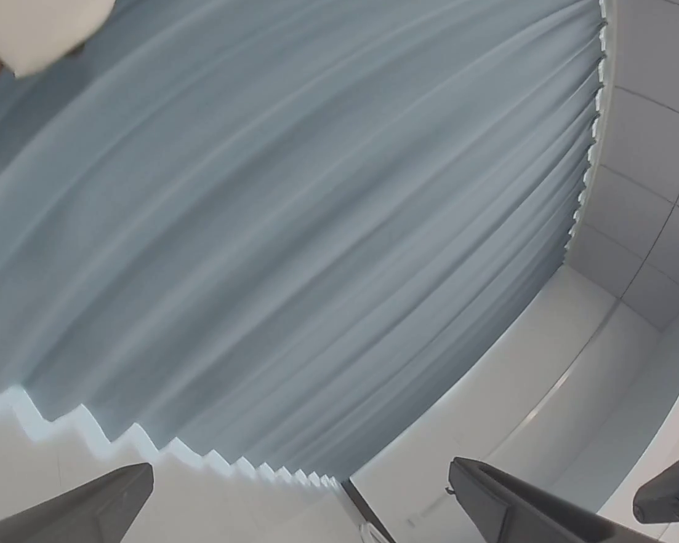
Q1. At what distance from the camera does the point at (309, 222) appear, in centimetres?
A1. 81

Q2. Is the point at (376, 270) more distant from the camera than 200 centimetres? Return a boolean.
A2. false

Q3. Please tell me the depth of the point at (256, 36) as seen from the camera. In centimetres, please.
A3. 52

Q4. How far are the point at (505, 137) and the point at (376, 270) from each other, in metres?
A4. 0.71

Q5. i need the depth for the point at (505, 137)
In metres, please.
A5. 1.09

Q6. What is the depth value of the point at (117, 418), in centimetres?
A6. 68

